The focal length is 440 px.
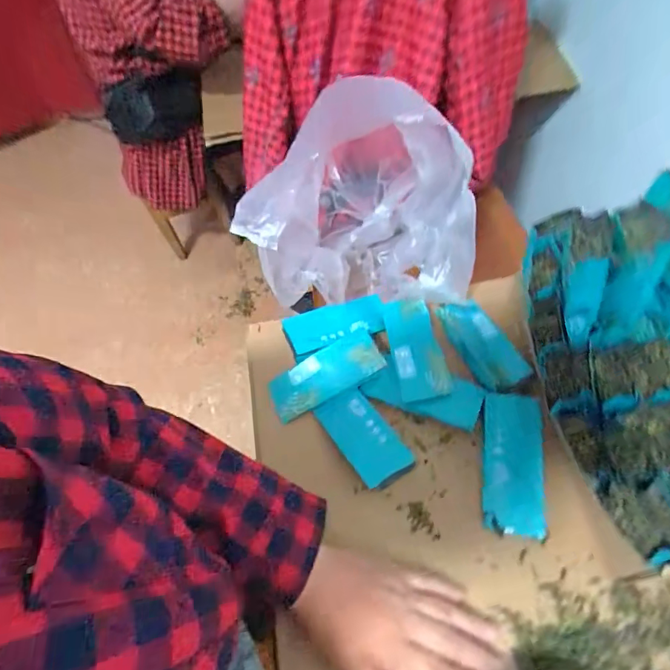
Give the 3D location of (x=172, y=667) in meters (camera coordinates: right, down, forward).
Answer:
(-0.077, 0.158, 0.207)

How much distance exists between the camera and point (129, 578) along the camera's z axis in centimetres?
21.2

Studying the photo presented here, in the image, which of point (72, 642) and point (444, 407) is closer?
point (72, 642)

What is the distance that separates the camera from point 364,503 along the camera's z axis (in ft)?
1.450

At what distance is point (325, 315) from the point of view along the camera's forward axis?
528mm

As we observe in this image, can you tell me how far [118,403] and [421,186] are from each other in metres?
0.510

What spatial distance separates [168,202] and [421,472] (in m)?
1.198

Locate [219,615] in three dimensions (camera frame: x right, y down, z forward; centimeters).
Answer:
(-6.4, 15.6, 24.3)

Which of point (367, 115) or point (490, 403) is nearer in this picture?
point (490, 403)

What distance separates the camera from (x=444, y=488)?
17.31 inches

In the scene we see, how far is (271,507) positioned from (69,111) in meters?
1.229

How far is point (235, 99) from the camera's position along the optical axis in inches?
43.56

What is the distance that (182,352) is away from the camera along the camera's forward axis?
132.3cm

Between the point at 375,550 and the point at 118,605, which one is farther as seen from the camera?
the point at 375,550

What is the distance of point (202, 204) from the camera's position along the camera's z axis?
1352 mm

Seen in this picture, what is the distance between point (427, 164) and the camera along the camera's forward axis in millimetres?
610

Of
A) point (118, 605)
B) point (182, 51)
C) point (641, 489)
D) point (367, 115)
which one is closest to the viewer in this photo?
point (118, 605)

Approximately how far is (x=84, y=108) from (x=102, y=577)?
124.2 cm

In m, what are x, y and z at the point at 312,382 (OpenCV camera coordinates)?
(-0.025, 0.054, 0.499)

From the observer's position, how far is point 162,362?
1.314 metres

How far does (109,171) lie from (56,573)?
1345 millimetres

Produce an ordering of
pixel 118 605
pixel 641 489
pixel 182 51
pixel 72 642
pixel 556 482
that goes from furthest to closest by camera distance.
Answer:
pixel 182 51
pixel 556 482
pixel 641 489
pixel 118 605
pixel 72 642

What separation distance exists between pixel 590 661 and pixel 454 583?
0.115m
